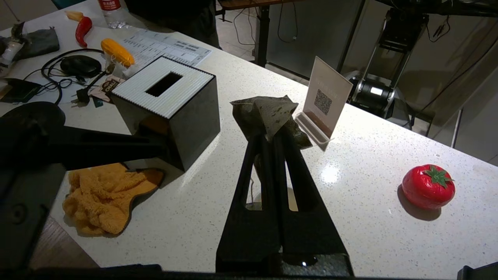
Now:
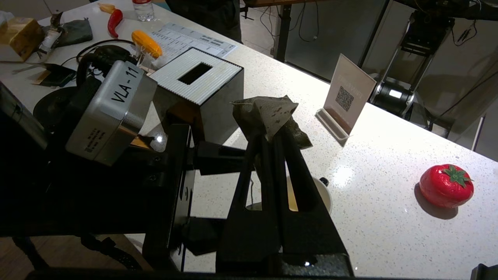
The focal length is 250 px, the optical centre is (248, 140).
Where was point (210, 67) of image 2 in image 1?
[180, 76]
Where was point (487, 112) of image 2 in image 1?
[464, 105]
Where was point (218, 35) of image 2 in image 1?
[193, 40]
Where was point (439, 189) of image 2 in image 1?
[421, 191]
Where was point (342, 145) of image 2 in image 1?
[323, 150]
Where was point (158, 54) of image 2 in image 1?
[130, 63]
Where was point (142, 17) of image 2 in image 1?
[113, 24]
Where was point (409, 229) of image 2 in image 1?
[394, 234]
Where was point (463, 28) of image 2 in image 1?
[437, 24]
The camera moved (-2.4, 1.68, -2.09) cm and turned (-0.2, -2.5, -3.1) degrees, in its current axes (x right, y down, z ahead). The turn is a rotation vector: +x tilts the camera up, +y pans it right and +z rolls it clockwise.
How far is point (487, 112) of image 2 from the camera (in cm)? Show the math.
Same point in image 1: (464, 105)
Lens distortion: small
With the camera's turn undone = (464, 105) rotated by (0.2, 2.5, 3.1) degrees = (486, 115)
Shift in y = 115 - 112 = 3 px, too small to triangulate
Depth ~ 115.3 cm
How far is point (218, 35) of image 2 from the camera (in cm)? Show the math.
Same point in image 1: (193, 40)
Lens distortion: small
With the camera's turn undone = (193, 40) rotated by (0.2, 2.5, 3.1) degrees = (210, 37)
Shift in x = 210 - 218 = -8 px, too small to triangulate
Depth ~ 84.3 cm
